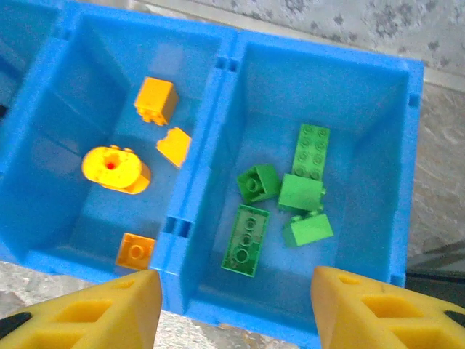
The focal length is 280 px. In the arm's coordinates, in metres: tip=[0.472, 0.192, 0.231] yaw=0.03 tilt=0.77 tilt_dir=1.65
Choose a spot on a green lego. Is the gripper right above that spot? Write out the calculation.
Green lego: at (241, 257)
Where the gripper would land: (245, 276)
Offset right in the image ≈ -0.003 m
Offset up in the image ≈ 0.017 m
Image right, in the arm's axes = (cos(yaw), sin(yaw)) = (cos(0.03), sin(0.03)) = (1.000, 0.030)
Image up, in the arm's axes = (-sin(yaw), cos(yaw)) = (-0.030, 1.000)
Move = offset right × image right + offset up × image up = -0.003 × (1.000, 0.030) + 0.017 × (-0.030, 1.000) = (-0.004, 0.017) m
New position = tip + move = (0.472, 0.192) + (-0.004, 0.017) = (0.468, 0.209) m
Length of the move = √((-0.004)² + 0.017²) = 0.017 m
Lined up (within 0.02 m)? 0.017 < 0.02, so yes
